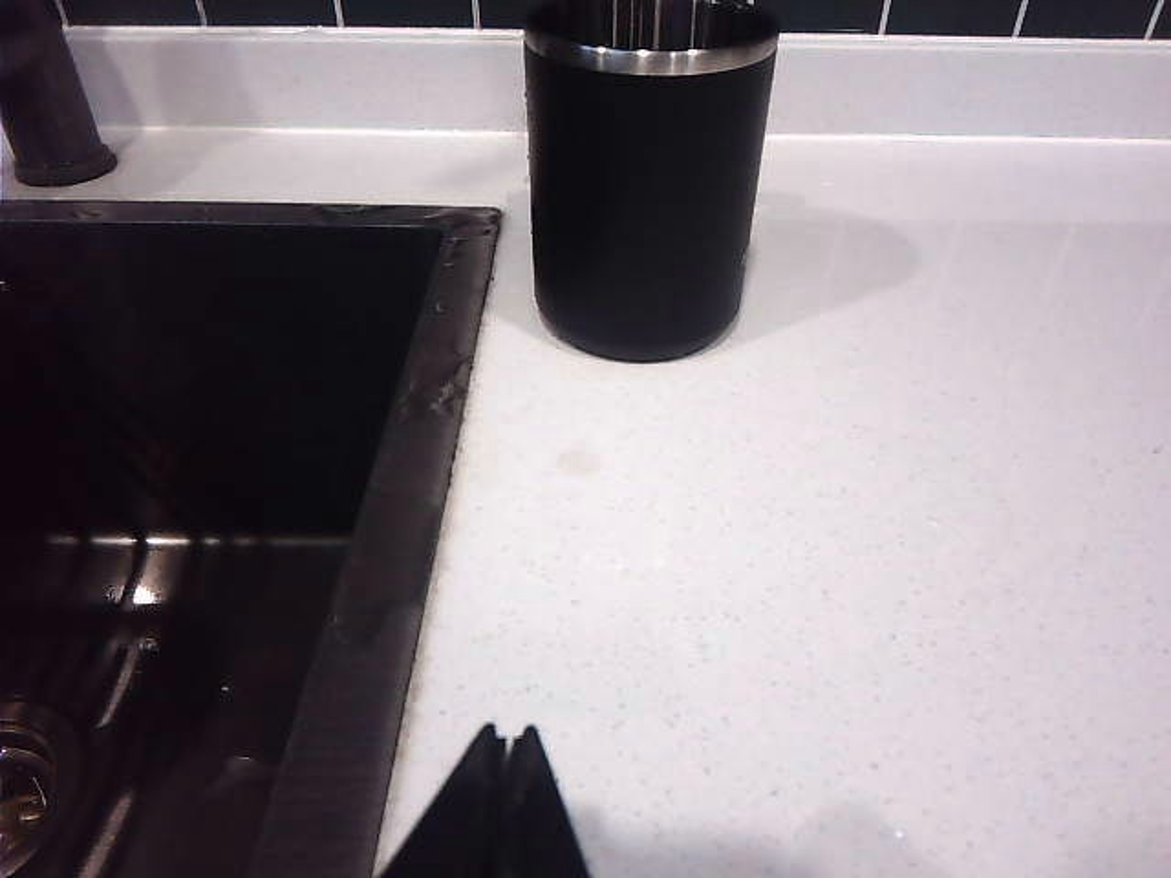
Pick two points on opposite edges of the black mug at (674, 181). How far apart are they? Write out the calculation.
Actual span ≈ 8.1 cm
Opposite edges: (529, 181), (758, 181)
Apparent span = 758 - 529 = 229 px
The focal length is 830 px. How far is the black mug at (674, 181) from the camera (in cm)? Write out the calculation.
Depth = focal length * actual span / apparent span = 830 * 8.1 / 229 = 29.4 cm
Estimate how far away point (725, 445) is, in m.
0.279
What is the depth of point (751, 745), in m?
0.194
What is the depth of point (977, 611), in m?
0.225
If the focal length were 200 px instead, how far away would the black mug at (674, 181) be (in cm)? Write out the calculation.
Depth = focal length * actual span / apparent span = 200 * 8.1 / 229 = 7.1 cm
